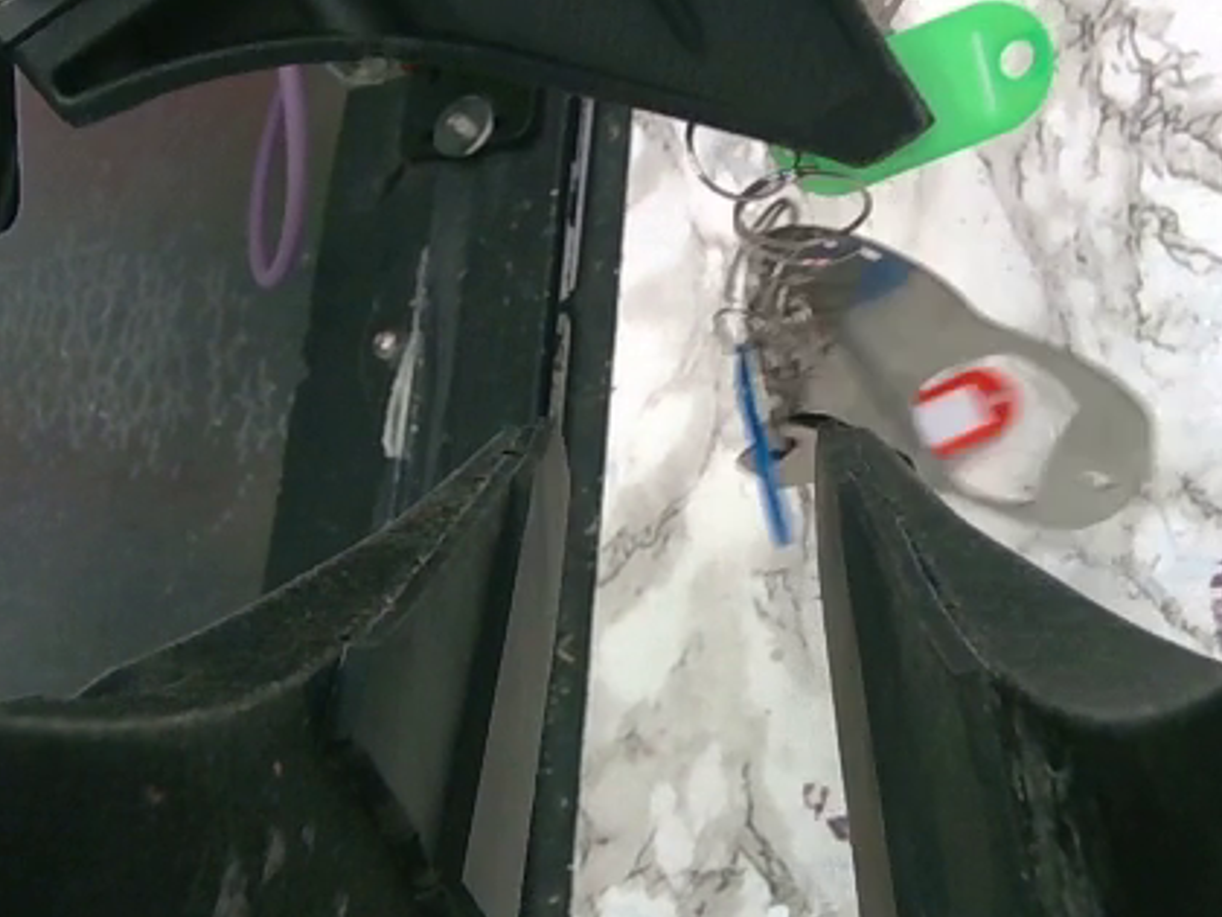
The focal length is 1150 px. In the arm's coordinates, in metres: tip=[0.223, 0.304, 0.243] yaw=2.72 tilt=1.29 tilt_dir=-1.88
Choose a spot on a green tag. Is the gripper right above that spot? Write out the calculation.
Green tag: pixel (984, 62)
Where the gripper would land: (997, 644)
Offset right in the picture ≈ 0.040 m
Offset up in the picture ≈ 0.066 m
Picture right, in the arm's axes = (cos(yaw), sin(yaw)) = (cos(2.72), sin(2.72)) = (-0.912, 0.409)
Picture up, in the arm's axes = (-sin(yaw), cos(yaw)) = (-0.409, -0.912)
Move = offset right * picture right + offset up * picture up = 0.040 * (-0.912, 0.409) + 0.066 * (-0.409, -0.912) = (-0.063, -0.044) m
New position = tip + move = (0.223, 0.304) + (-0.063, -0.044) = (0.160, 0.260) m
Length of the move = sqrt((-0.063)^2 + (-0.044)^2) = 0.077 m
Lined up (within 0.02 m)? 0.077 >= 0.02, so no
